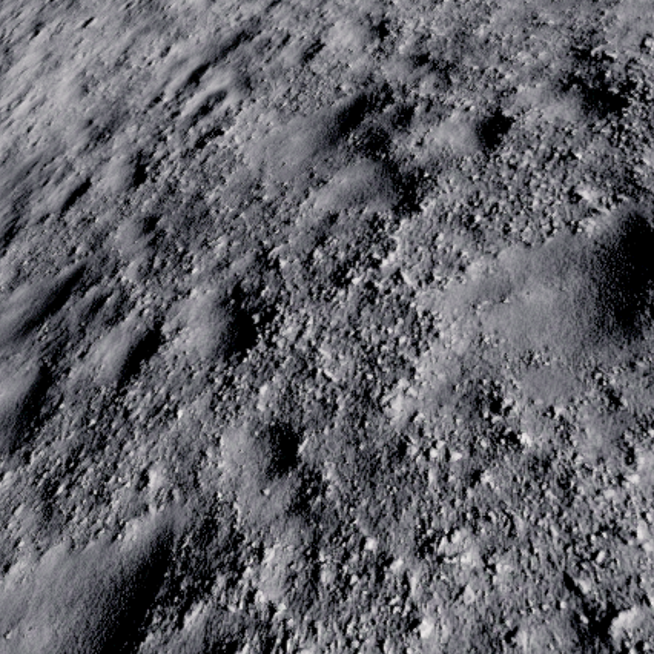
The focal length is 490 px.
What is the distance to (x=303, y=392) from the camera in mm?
3678

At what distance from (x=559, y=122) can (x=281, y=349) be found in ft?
11.5

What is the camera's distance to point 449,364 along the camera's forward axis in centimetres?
343

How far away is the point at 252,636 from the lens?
2.56 metres

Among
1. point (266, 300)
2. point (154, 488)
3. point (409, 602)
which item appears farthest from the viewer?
point (266, 300)

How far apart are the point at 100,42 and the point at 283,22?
4451mm

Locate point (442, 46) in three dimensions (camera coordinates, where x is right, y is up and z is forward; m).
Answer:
(1.55, 3.62, 7.00)

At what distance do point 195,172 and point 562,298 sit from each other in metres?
5.16

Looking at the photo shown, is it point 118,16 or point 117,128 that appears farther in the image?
point 118,16

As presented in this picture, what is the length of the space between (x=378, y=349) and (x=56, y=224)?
5.64 meters

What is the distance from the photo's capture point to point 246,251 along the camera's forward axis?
5.24 metres

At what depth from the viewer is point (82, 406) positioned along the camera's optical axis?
174 inches

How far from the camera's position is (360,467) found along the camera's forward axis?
3.08 metres

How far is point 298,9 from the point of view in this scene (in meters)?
9.41

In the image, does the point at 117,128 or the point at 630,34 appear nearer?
the point at 630,34

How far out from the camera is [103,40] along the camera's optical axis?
11.3 m

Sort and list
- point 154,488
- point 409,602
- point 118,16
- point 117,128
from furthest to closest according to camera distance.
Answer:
1. point 118,16
2. point 117,128
3. point 154,488
4. point 409,602

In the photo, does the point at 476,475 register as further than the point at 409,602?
Yes

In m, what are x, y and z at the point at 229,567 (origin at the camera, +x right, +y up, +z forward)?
(-0.60, -1.50, 2.89)

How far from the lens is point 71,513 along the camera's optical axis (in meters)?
3.61

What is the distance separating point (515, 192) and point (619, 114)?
1.33 meters

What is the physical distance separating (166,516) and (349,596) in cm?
146

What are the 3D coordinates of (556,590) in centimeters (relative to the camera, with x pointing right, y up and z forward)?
(114, -131, 225)
